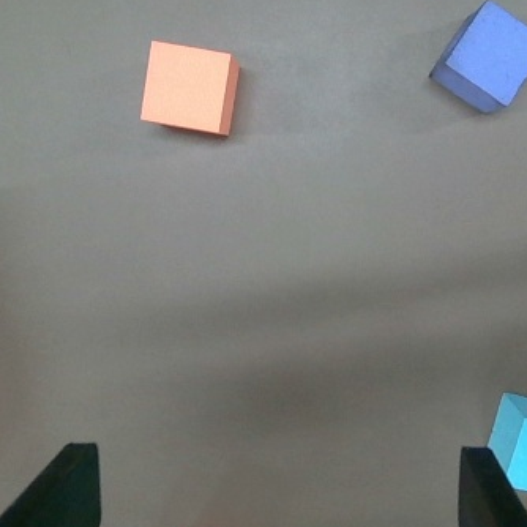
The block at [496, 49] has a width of 0.063 m.
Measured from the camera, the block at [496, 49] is 0.459 m away.
